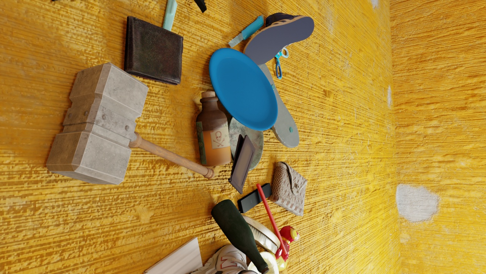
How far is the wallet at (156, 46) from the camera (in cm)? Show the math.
Edge pixels: (128, 16), (179, 83)
Physical span across the view ~ 15.6 cm
Span in pixels = sqrt((179 - 128)**2 + (83 - 16)**2) = 84 px
Focal length ~ 350 px
Distance from the camera = focal length * physical span / span in pixels = 350 * 15.6 / 84 = 65.0 cm
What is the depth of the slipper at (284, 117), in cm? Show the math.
Edge pixels: (258, 65), (298, 144)
Physical span across the view ~ 25.2 cm
Span in pixels = sqrt((298 - 258)**2 + (144 - 65)**2) = 89 px
Distance from the camera = focal length * physical span / span in pixels = 350 * 25.2 / 89 = 99.1 cm
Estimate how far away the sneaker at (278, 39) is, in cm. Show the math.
Edge pixels: (244, 54), (307, 16)
Physical span across the view ~ 20.6 cm
Span in pixels = sqrt((307 - 244)**2 + (54 - 16)**2) = 74 px
Distance from the camera = focal length * physical span / span in pixels = 350 * 20.6 / 74 = 97.4 cm
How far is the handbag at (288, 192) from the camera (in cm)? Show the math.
Edge pixels: (277, 162), (302, 215)
Physical span across the view ~ 18.0 cm
Span in pixels = sqrt((302 - 277)**2 + (215 - 162)**2) = 59 px
Distance from the camera = focal length * physical span / span in pixels = 350 * 18.0 / 59 = 106.8 cm
